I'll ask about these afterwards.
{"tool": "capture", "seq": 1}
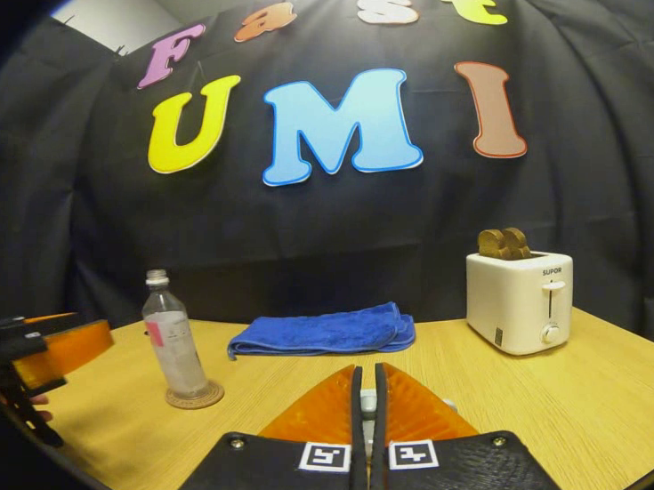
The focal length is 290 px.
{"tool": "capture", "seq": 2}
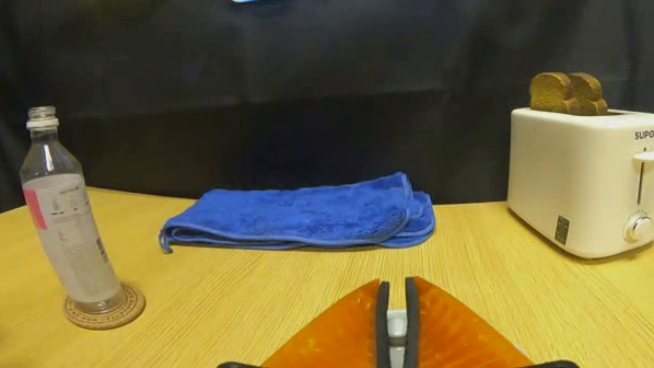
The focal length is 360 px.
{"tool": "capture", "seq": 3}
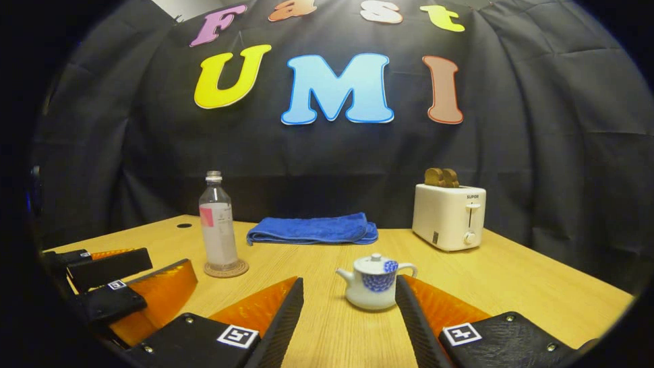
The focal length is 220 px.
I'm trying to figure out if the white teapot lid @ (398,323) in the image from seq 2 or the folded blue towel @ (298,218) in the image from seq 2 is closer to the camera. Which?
the white teapot lid
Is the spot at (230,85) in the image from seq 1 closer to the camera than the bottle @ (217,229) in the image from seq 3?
no
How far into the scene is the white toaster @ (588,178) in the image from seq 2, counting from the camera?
260 millimeters
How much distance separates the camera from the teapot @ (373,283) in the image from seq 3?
238 millimeters
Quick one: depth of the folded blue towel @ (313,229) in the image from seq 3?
564 millimeters
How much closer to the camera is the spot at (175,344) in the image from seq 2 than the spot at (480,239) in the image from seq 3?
166 millimeters
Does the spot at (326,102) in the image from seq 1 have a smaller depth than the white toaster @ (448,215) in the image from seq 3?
no
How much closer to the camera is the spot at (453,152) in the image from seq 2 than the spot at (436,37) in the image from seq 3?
112 millimeters
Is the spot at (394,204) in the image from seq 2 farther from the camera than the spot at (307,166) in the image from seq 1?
no
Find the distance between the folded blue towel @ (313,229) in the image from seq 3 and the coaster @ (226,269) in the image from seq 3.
273 millimeters
